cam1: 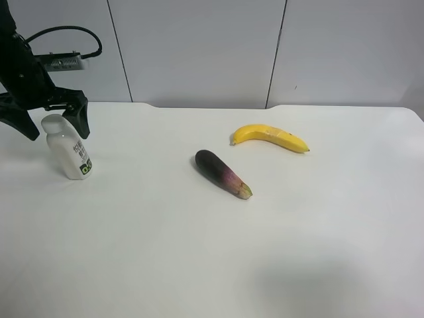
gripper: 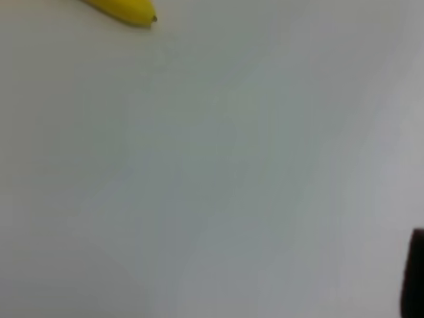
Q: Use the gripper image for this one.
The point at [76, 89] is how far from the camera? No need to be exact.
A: 46 cm
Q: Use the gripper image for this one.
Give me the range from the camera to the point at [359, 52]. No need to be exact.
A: 49 cm
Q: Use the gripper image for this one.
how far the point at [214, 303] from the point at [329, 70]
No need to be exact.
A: 22 cm
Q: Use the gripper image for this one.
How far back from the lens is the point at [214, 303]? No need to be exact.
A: 38 cm
